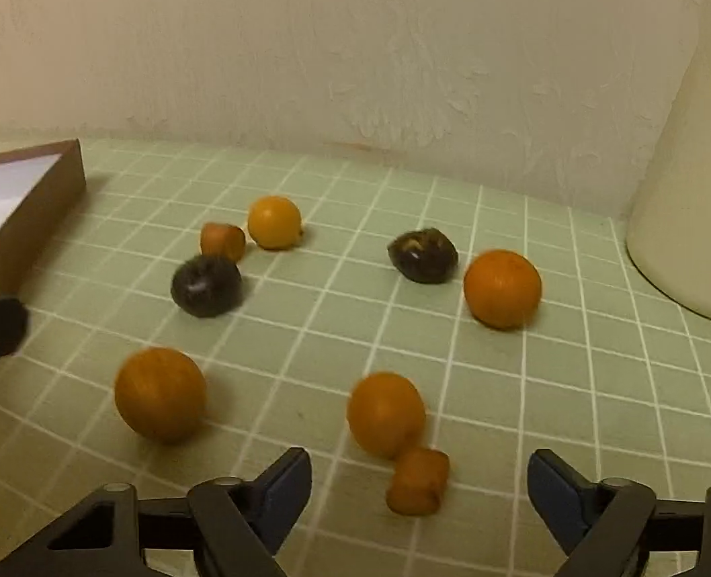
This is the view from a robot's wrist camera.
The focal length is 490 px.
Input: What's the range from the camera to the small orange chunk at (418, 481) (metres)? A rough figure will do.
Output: 0.17 metres
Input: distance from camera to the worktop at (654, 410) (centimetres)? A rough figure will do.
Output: 22 centimetres
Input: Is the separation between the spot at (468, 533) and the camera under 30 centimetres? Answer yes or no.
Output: Yes
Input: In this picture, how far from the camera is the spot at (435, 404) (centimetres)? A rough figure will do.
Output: 22 centimetres
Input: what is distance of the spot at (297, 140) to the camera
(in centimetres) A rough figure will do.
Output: 46 centimetres
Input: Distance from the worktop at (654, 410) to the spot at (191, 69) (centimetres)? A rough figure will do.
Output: 47 centimetres
